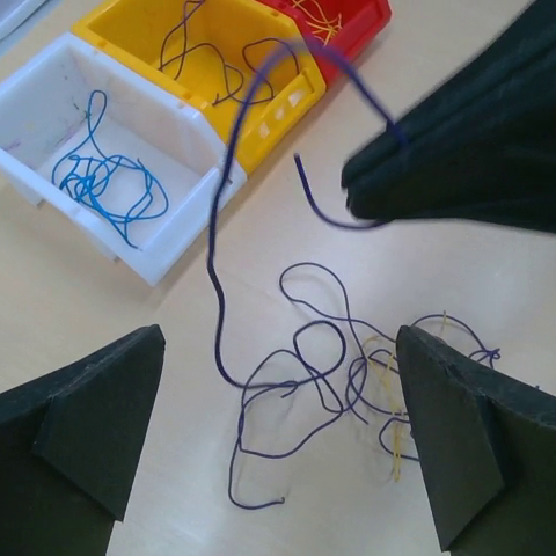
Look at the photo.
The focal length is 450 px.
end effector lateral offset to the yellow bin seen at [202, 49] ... Left: 8.6 cm.
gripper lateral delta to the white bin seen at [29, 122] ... Left: 21.3 cm.
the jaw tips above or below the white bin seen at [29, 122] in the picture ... Below.
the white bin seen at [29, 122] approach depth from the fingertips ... 25.5 cm.
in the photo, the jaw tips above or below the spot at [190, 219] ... Below.
